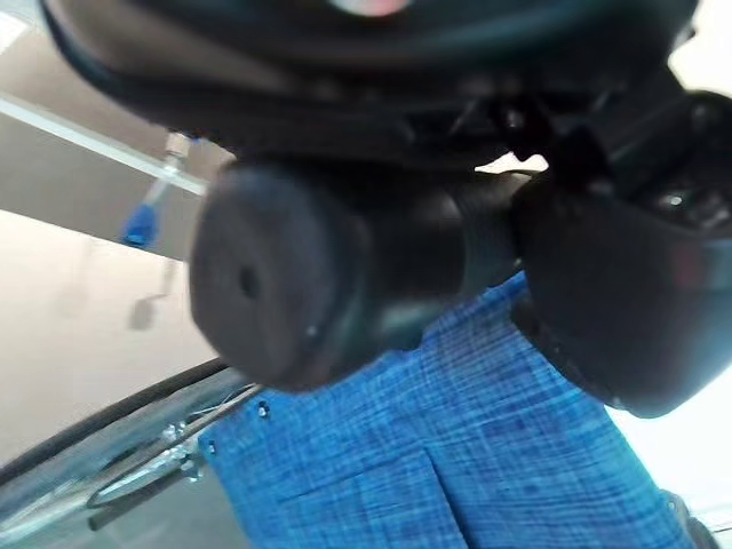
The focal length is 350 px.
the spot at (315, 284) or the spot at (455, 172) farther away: The spot at (455, 172).
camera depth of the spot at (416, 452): 157 millimetres.
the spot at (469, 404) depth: 144 millimetres.
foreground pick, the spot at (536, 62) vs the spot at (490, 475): The spot at (536, 62).
